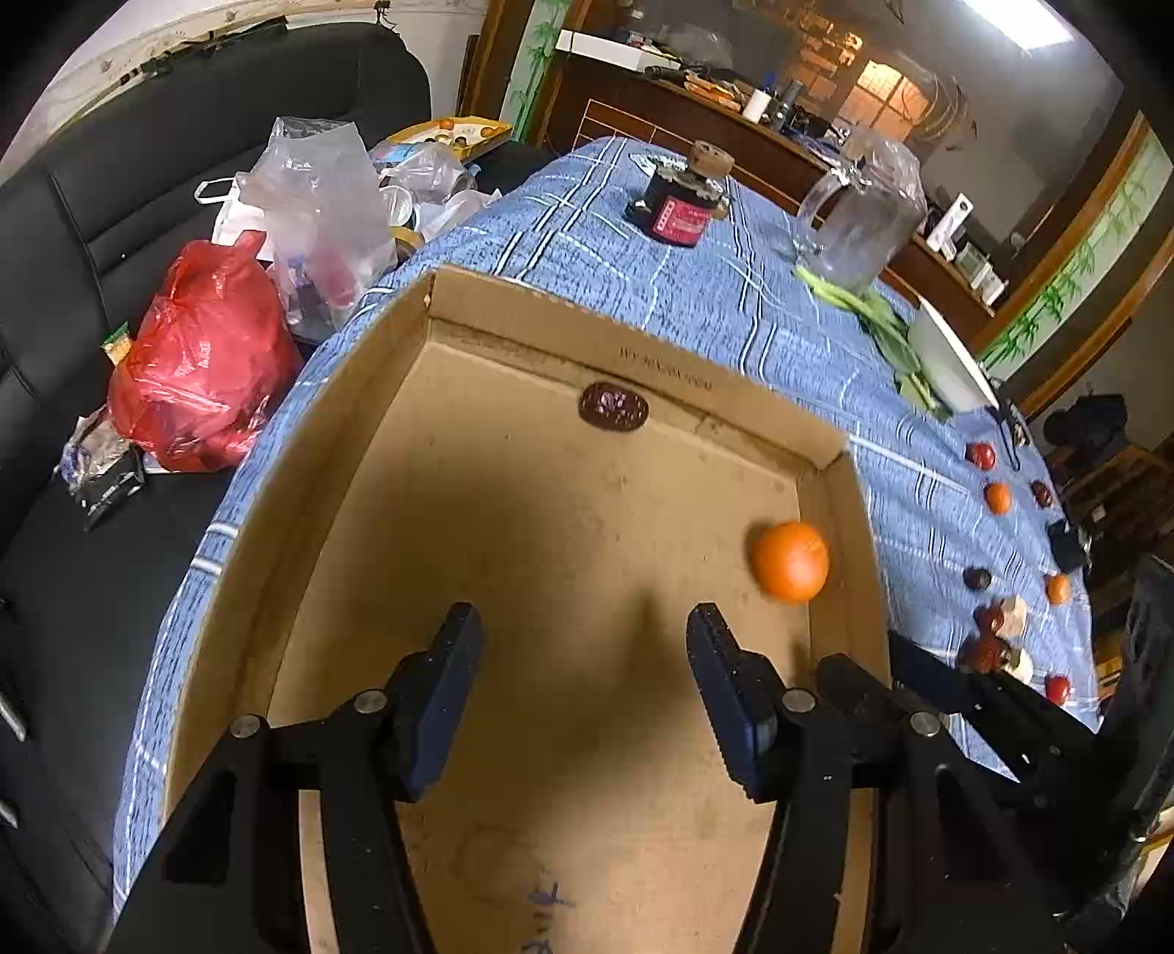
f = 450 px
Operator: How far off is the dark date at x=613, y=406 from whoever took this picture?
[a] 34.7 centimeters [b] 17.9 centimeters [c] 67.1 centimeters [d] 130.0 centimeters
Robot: b
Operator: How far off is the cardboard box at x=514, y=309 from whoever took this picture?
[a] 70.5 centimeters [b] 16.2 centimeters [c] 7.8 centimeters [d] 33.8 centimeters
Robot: b
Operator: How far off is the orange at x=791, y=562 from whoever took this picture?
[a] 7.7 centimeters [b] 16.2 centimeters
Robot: b
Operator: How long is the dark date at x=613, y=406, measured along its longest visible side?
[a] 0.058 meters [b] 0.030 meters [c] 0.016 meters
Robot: b
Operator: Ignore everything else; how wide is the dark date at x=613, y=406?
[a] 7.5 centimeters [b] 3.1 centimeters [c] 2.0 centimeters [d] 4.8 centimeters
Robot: c
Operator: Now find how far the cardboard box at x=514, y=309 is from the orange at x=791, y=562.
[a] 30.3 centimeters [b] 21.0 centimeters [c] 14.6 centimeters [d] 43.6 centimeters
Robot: c
